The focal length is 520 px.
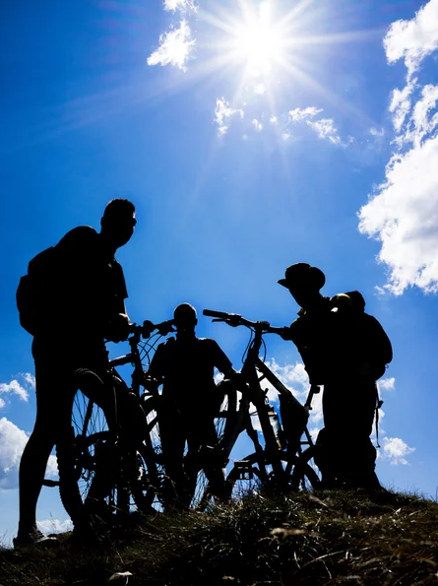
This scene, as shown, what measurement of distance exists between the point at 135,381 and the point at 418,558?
11.8 ft

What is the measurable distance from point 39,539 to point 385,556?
108 inches

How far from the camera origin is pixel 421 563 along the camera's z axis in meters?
2.24

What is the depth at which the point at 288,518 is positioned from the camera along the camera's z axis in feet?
9.33

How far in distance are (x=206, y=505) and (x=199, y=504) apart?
303 mm

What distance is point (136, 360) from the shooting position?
542 centimetres

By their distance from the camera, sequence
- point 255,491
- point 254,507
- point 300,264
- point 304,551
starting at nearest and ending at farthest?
1. point 304,551
2. point 254,507
3. point 255,491
4. point 300,264

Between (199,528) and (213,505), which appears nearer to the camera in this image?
(199,528)

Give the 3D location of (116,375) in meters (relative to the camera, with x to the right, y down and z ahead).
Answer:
(-0.92, 0.74, 4.64)

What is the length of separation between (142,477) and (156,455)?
1.46 ft

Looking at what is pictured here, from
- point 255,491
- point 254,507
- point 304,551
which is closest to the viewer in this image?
point 304,551

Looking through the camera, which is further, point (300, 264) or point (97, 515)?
point (300, 264)

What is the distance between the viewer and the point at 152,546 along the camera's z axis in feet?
9.87

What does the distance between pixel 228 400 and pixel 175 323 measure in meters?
1.03

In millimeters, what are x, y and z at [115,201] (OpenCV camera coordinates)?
(-945, -836, 4734)

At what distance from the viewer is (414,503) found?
163 inches

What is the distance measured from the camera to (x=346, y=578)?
2164mm

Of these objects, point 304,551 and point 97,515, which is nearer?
point 304,551

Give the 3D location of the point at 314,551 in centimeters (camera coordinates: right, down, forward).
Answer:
(46, 124, 249)

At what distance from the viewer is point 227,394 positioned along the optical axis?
19.0 feet

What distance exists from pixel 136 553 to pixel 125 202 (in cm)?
294

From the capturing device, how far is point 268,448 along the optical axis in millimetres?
5628

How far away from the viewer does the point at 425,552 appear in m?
2.35
